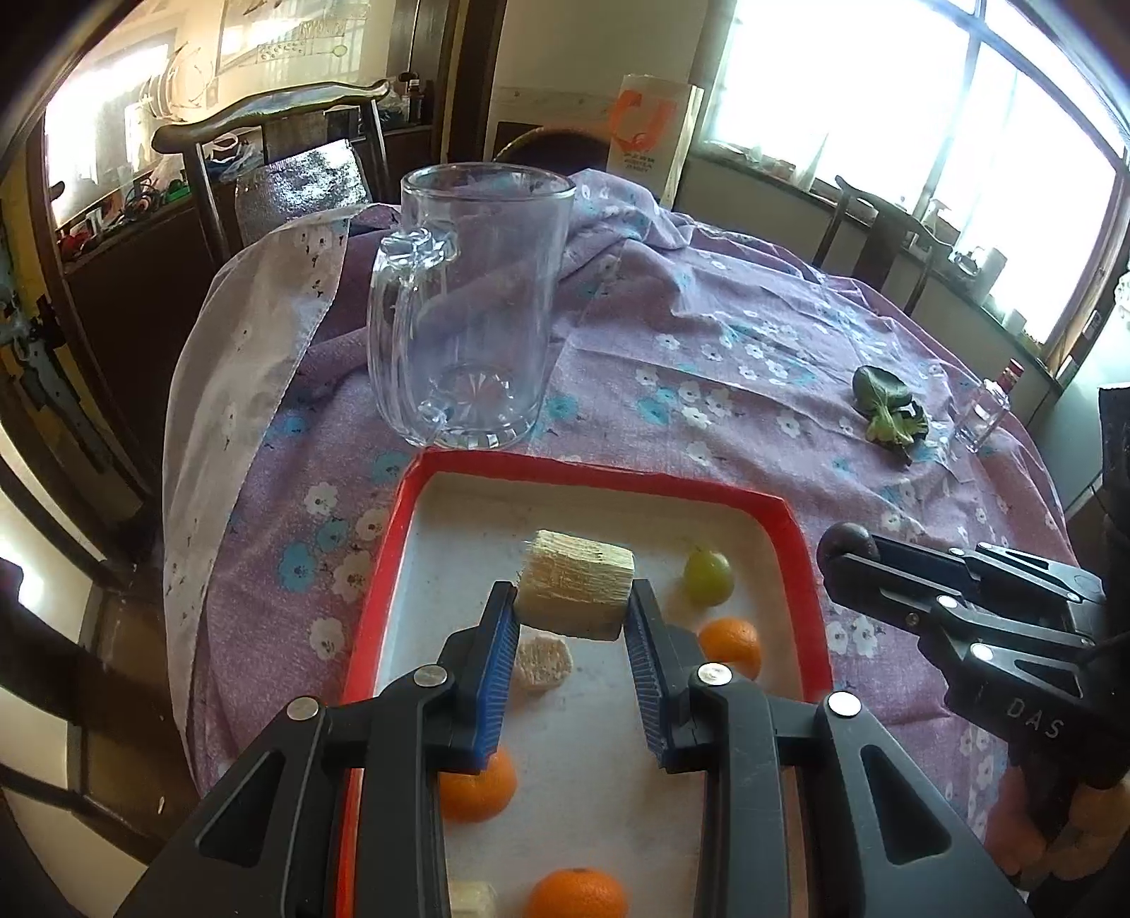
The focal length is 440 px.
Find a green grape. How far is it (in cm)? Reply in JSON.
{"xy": [707, 577], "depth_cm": 19.8}
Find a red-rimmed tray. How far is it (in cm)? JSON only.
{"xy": [601, 476], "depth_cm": 22.0}
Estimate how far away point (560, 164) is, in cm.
135.6
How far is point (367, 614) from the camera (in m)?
0.152
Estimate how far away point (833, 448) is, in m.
0.319
